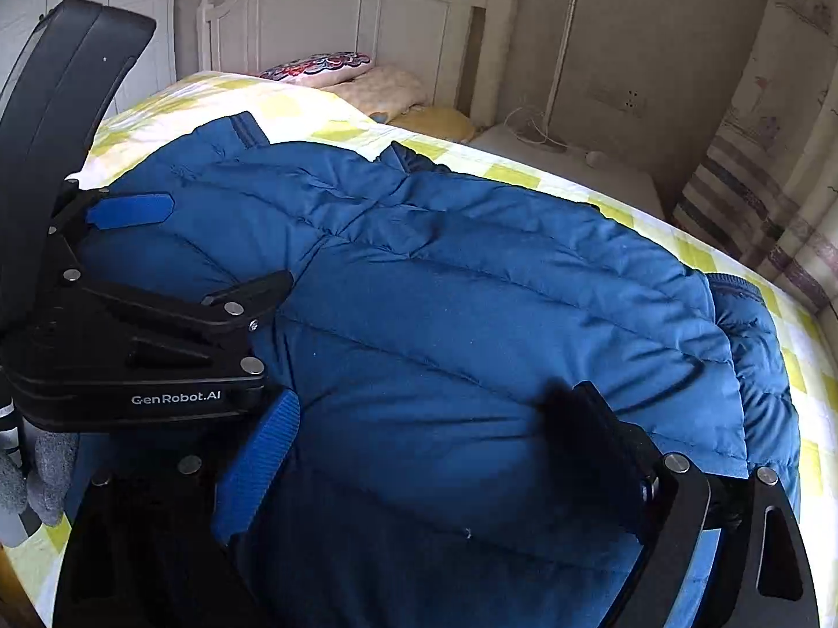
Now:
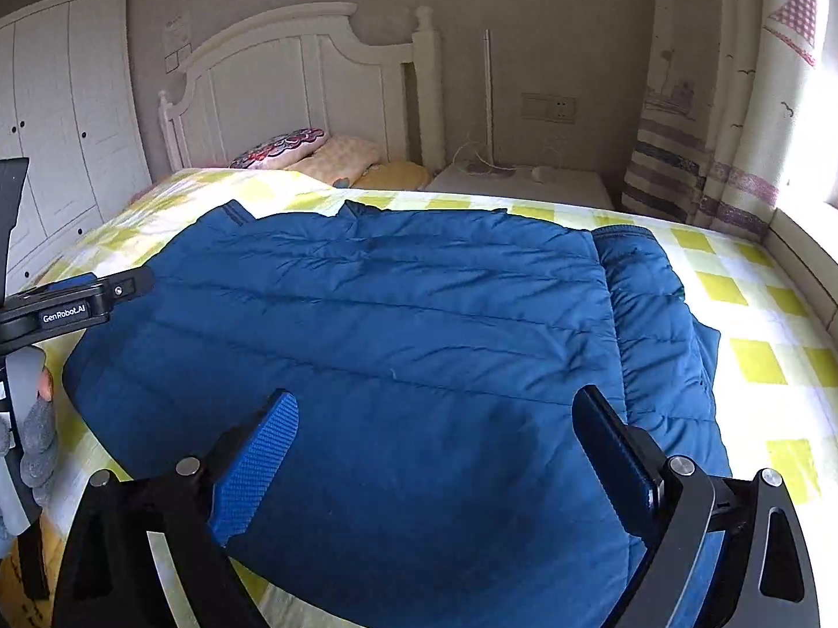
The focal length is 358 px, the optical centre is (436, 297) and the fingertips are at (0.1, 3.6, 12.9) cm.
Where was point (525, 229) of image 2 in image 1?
[644, 255]
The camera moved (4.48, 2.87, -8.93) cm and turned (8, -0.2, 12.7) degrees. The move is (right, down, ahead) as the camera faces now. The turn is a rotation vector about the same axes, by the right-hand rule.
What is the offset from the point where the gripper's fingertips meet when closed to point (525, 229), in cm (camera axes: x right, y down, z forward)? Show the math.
Match in image 1: (644, 255)
Lens distortion: too large to triangulate
Estimated depth ~ 27.2 cm
Right of the camera ~ 7.0 cm
Down from the camera ~ -5.4 cm
Offset = (right, down, depth) - fingertips = (7.0, -5.4, 27.2) - (0.1, 3.6, 12.9) = (6.9, -9.0, 14.3) cm
Is that point where the fingertips would close? no
